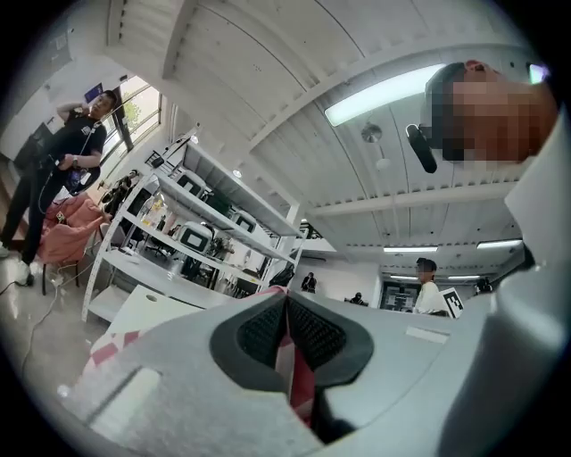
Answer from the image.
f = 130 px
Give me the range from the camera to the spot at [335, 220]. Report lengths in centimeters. 318.9 centimeters.
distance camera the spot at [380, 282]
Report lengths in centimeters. The camera is 441.5 centimeters from the spot at [380, 282].
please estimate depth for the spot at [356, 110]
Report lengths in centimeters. Close to 89.3 centimeters.
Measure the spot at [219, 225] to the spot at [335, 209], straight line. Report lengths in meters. Somewhere around 2.166 meters.
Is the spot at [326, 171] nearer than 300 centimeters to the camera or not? Yes.
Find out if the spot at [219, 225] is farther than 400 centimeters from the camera No.
